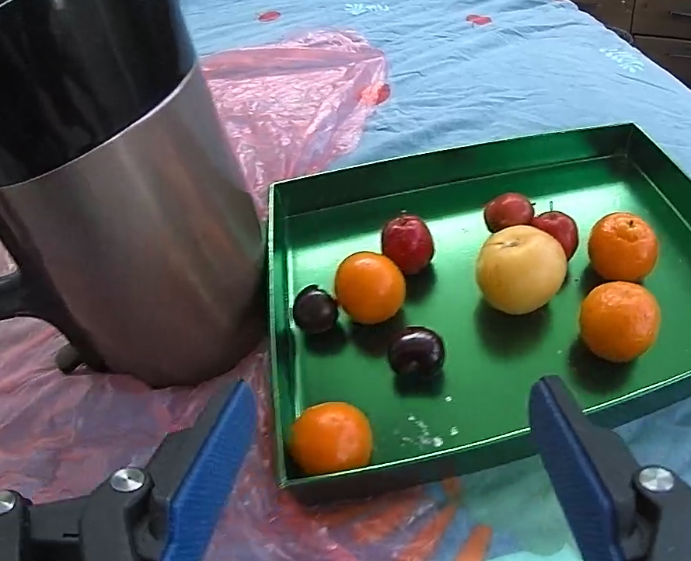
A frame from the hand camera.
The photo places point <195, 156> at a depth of 214 millimeters.
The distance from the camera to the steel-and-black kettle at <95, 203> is 185 millimeters.
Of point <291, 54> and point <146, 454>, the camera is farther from point <291, 54>.
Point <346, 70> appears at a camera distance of 511 millimeters.
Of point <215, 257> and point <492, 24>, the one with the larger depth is point <492, 24>.
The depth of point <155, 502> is 73 millimeters.
